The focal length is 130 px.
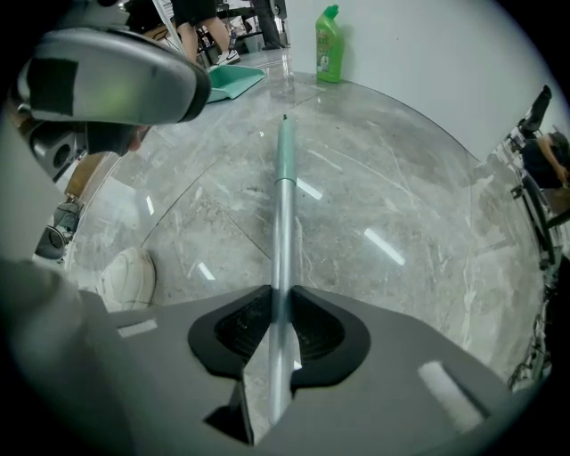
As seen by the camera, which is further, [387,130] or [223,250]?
[387,130]

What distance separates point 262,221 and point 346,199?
10.2cm

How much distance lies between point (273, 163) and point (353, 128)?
0.156 meters

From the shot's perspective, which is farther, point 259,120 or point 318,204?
point 259,120

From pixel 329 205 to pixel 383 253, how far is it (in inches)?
3.17

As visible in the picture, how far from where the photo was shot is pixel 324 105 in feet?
0.728

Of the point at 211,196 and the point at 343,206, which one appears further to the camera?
the point at 211,196

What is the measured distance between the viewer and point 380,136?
0.582 feet

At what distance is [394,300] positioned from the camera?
10.7cm

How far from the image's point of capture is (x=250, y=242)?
147 millimetres

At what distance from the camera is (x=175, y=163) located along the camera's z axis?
0.725 feet

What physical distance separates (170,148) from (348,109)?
42.2 cm

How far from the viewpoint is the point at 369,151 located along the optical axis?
0.168 metres

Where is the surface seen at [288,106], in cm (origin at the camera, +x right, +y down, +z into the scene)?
(0.8, -25.3, 23.2)

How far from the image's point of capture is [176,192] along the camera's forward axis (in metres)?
0.191

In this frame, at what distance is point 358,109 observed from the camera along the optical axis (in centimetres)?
21.0

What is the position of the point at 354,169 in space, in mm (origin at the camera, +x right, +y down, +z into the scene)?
(94, -74, 160)
